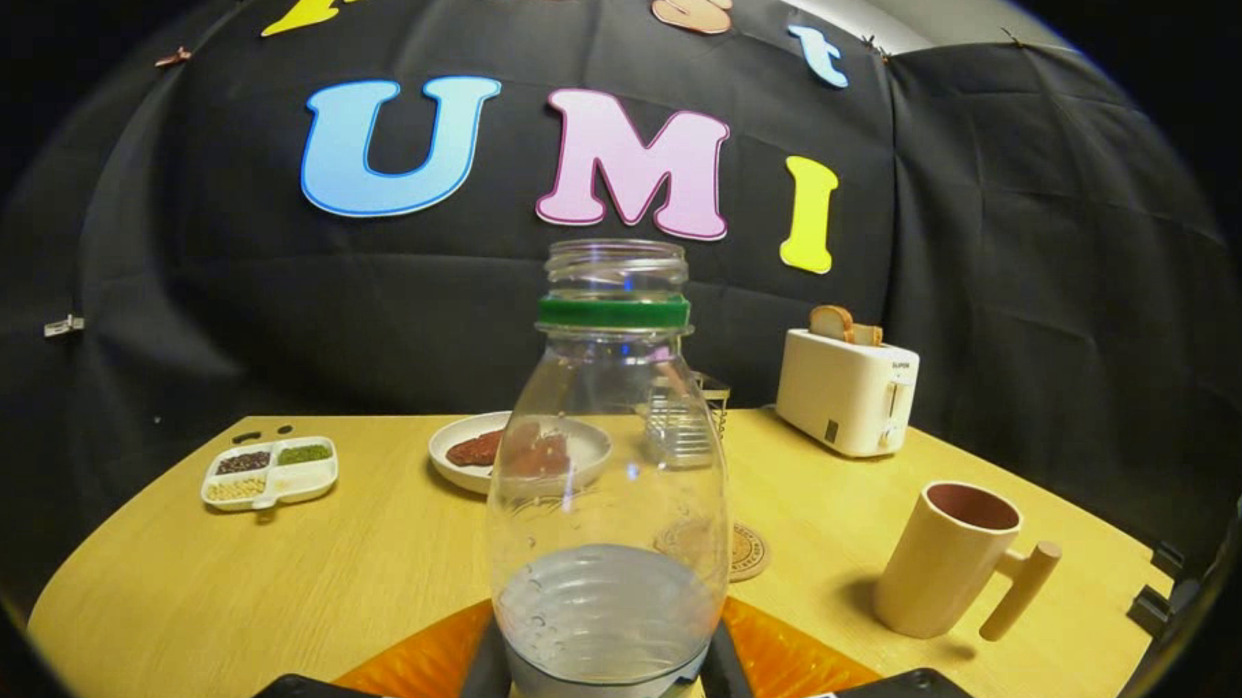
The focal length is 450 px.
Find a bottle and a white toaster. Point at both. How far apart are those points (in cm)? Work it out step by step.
Bottle: at (605, 498), depth ≈ 8.7 cm
White toaster: at (849, 382), depth ≈ 54.0 cm
Gap in the image plane ≈ 32.1 cm
Depth gap = 54.0 − 8.7 = 45.3 cm
Distance = √(gap in the image plane² + depth gap²) = √(32.1² + 45.3²) = 55.5 cm
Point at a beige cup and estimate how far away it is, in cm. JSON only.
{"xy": [909, 591], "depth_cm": 22.4}
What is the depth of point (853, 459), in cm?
55.3
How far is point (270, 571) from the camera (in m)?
0.229
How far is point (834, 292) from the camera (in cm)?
92.9
